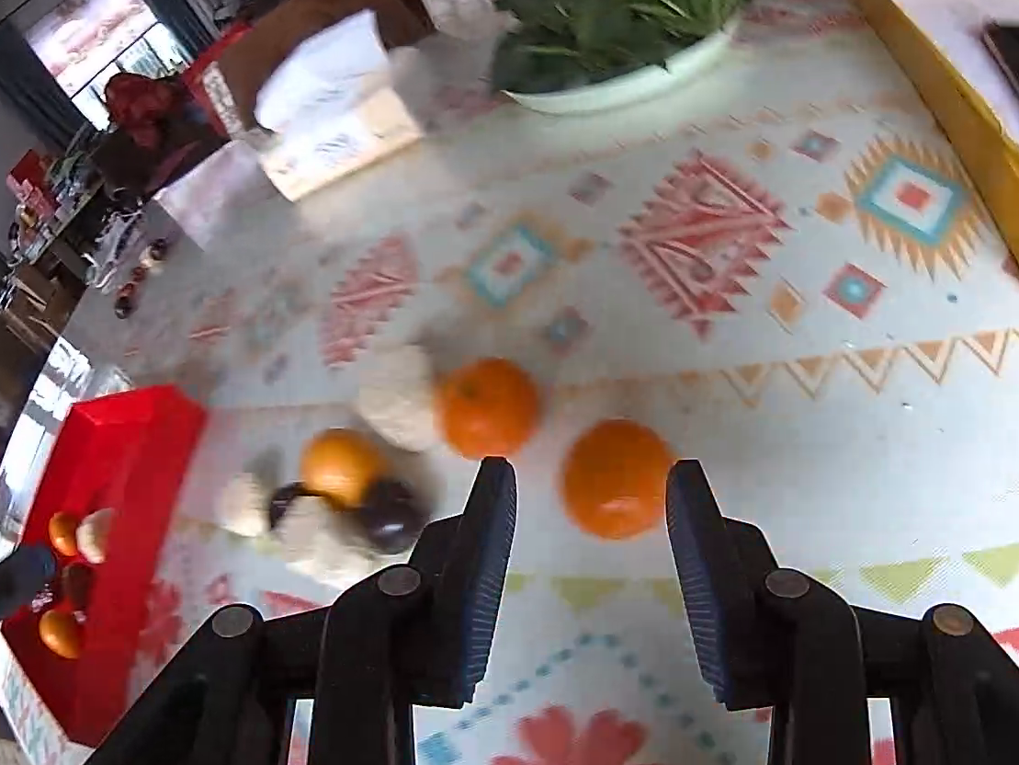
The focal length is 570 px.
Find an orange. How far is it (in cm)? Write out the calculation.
Position in the image: (612, 479)
Edge pixels: (602, 537), (627, 420)
Size in the image = √((627 − 602)² + (537 − 420)²) = 120 px
Real size ≈ 3.6 cm
Distance from the camera = focal length × real size ÷ size in the image = 570 × 3.6 ÷ 120 = 17.1 cm
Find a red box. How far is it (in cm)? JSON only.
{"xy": [152, 441], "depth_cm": 25.7}
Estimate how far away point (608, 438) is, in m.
0.167
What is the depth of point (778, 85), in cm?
28.3
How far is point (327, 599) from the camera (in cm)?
19.1
